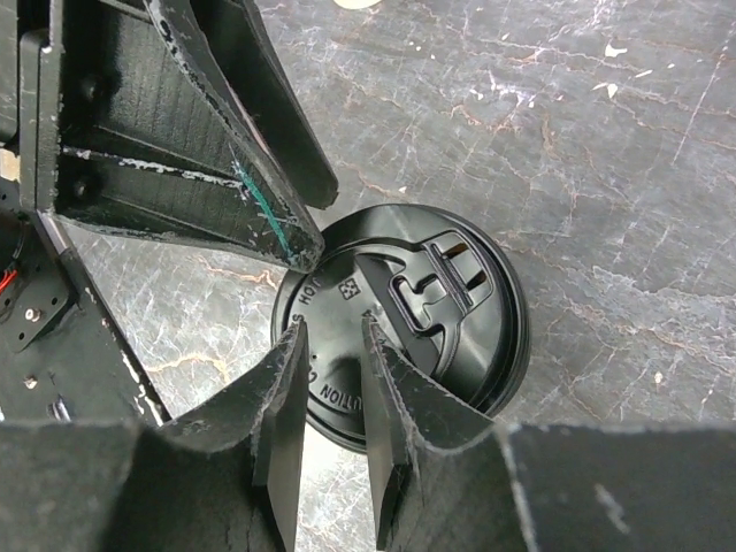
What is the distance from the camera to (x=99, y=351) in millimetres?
357

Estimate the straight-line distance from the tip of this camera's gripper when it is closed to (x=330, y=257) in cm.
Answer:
4.2

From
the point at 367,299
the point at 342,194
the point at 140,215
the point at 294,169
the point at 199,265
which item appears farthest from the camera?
the point at 199,265

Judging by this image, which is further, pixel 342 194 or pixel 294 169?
pixel 342 194

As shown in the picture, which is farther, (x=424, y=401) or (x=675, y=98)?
(x=675, y=98)

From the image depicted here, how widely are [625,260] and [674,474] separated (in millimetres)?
252

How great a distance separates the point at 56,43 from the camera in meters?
0.11

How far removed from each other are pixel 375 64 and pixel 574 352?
0.23m

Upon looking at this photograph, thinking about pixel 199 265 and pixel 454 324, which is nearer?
pixel 454 324

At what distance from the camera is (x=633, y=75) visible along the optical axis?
284 millimetres

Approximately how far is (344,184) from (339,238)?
15.0 cm

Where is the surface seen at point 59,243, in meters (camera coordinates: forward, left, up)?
(0.406, 0.262, 0.028)

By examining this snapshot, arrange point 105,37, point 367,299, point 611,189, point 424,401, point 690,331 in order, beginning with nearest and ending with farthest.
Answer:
point 424,401 → point 105,37 → point 367,299 → point 690,331 → point 611,189

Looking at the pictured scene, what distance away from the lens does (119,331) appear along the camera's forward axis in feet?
1.18

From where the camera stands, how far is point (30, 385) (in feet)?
1.20

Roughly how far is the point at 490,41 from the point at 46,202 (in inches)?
11.08

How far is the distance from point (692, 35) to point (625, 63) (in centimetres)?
3.5

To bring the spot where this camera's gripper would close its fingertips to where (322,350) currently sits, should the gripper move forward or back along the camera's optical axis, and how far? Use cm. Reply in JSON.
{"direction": "forward", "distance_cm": 2.4}

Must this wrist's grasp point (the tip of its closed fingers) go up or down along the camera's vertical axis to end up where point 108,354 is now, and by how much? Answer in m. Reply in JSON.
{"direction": "down", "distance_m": 0.041}

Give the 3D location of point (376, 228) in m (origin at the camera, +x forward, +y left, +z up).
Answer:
(0.180, -0.003, 0.017)

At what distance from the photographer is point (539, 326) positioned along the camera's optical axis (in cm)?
26.3

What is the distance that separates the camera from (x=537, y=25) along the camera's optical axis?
1.024 feet

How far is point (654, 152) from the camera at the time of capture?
26.8 centimetres

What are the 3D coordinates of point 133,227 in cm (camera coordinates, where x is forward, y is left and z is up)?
(14.7, 7.1, 1.5)

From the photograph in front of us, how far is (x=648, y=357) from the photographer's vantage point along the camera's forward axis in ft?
0.80

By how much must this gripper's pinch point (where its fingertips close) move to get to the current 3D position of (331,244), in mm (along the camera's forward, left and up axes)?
(36, 3, 29)

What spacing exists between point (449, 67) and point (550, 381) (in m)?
0.20
